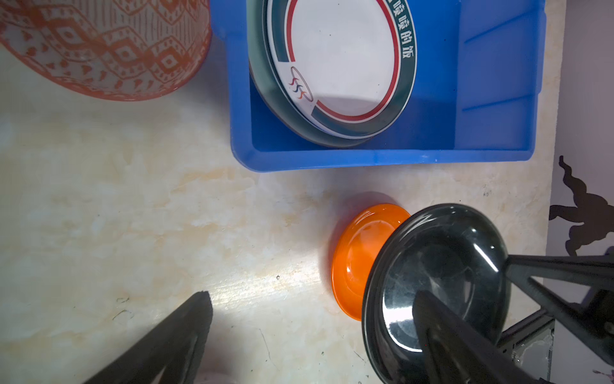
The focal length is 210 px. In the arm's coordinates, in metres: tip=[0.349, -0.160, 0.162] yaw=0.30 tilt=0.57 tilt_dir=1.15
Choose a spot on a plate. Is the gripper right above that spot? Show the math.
Plate: at (342, 45)
Where the gripper would land: (251, 228)
Gap right in the image ~ 0.092 m
Gap up in the image ~ 0.183 m
Image right, in the arm's axes = (cos(yaw), sin(yaw)) = (cos(0.30), sin(0.30)) = (0.955, 0.296)
Image up, in the arm's axes = (-sin(yaw), cos(yaw)) = (-0.296, 0.955)
Move = gap right * image right + gap up * image up = 0.092 * (0.955, 0.296) + 0.183 * (-0.296, 0.955) = (0.034, 0.202) m
Goal = tip + move = (0.349, -0.160) + (0.034, 0.202) = (0.383, 0.042) m
Distance to move = sqrt(0.034**2 + 0.202**2) = 0.205 m
Lined up (within 0.02 m)? 0.205 >= 0.02, so no
